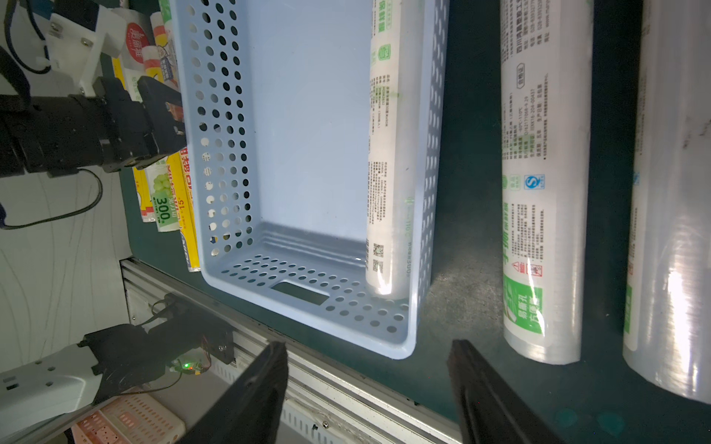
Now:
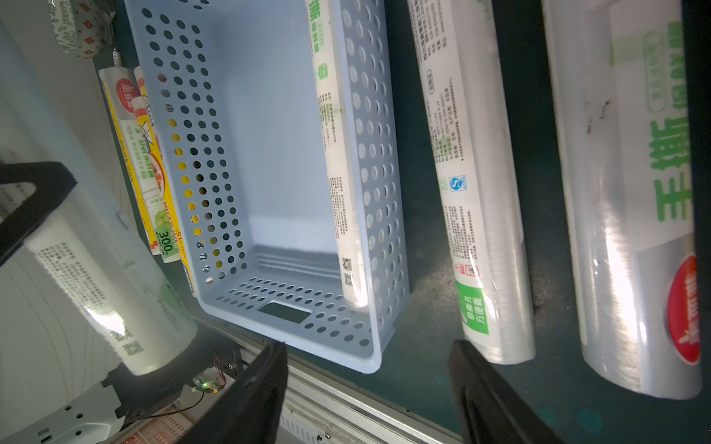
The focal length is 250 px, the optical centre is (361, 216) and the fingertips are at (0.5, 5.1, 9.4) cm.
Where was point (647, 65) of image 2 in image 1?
out of view
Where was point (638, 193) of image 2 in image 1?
out of view
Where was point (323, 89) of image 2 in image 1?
[382, 71]
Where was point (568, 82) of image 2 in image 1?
[668, 96]
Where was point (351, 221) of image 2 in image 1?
[390, 207]
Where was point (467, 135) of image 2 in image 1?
[554, 135]
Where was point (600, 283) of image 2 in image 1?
[666, 293]
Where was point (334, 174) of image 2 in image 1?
[378, 158]
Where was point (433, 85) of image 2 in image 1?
[523, 79]
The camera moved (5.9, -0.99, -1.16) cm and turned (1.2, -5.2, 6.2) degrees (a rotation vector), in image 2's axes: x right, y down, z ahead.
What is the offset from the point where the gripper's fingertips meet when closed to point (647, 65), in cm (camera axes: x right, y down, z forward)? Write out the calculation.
In image 1: out of view, so can't triangulate
Depth: about 10.9 cm
Right of the camera: about 12.5 cm
Down from the camera: about -6.2 cm
From the fingertips = (right, down, depth) - fingertips = (12.5, -6.2, 10.9) - (0.5, 5.1, 9.4) = (12.0, -11.3, 1.5) cm
Between the fingers? no
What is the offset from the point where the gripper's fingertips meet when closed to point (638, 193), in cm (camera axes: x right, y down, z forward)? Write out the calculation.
In image 1: out of view, so can't triangulate
Depth: about 11.8 cm
Right of the camera = (x - centre x) * depth / focal length = (638 - 361) * 11.8 / 250 = 13.1 cm
Down from the camera = (y - centre y) * depth / focal length = (193 - 216) * 11.8 / 250 = -1.1 cm
From the fingertips = (right, down, depth) - fingertips = (13.1, -1.1, 11.8) - (0.5, 5.1, 9.4) = (12.6, -6.2, 2.4) cm
Between the fingers? no
